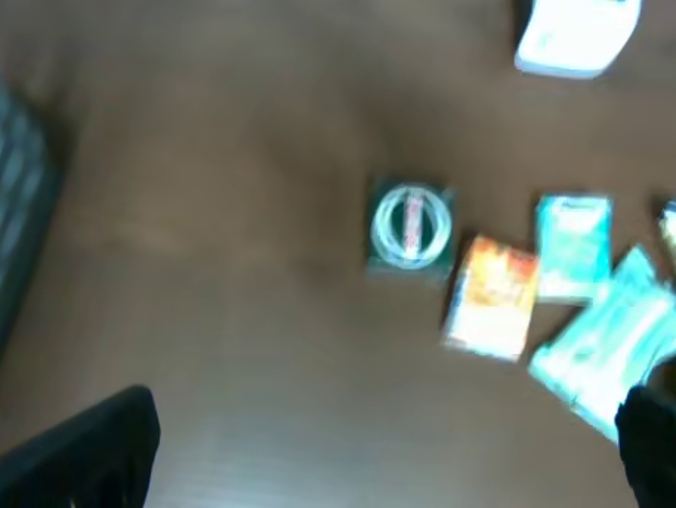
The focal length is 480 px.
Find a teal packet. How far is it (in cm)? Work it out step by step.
Position in the image: (576, 216)
Endpoints: (573, 194), (573, 301)
Size in the image = 301 - 194 = 107 px
Real size ≈ 8.2 cm
Depth = focal length · real size / size in the image = 480 · 8.2 / 107 = 36.8 cm
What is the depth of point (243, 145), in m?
0.376
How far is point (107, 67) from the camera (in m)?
0.378
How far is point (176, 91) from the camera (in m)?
0.380
